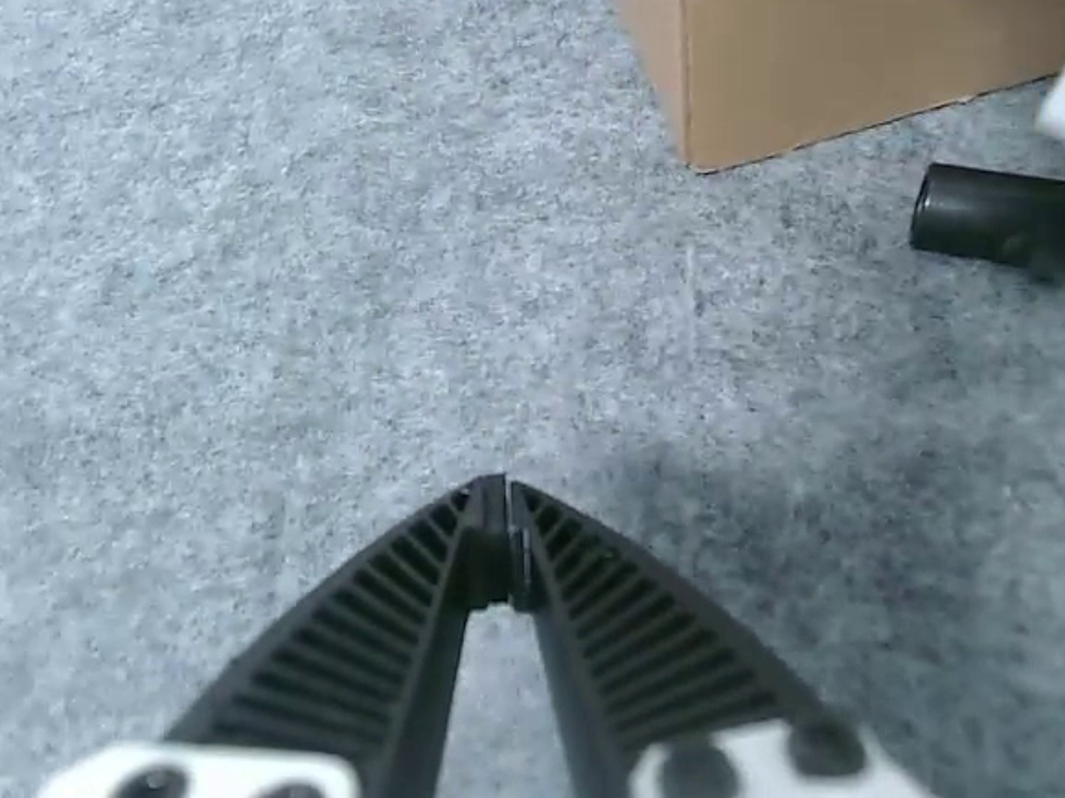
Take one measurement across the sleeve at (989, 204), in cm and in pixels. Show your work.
Real size ≈ 1.8 cm
Opposite edges: (978, 260), (996, 172)
Size in pixels = √((996 − 978)² + (260 − 172)²) = 90 px
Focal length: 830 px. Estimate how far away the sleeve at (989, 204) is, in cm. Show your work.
Depth = focal length × real size / size in pixels = 830 × 1.8 / 90 = 16.6 cm
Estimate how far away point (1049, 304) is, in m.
0.174
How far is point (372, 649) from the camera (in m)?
0.093
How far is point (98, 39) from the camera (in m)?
0.262
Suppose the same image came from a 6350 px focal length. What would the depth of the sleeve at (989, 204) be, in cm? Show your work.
Depth = focal length × real size / size in pixels = 6350 × 1.8 / 90 = 127.0 cm
